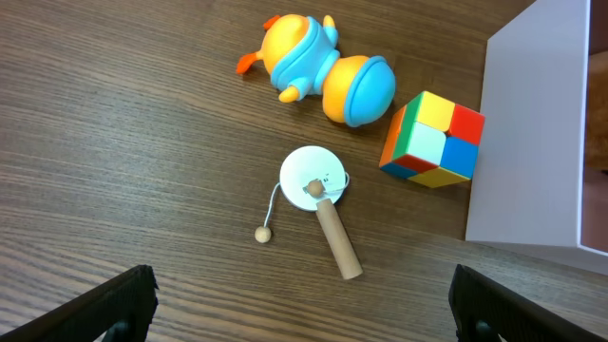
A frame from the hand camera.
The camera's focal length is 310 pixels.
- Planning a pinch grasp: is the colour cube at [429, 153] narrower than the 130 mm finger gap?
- yes
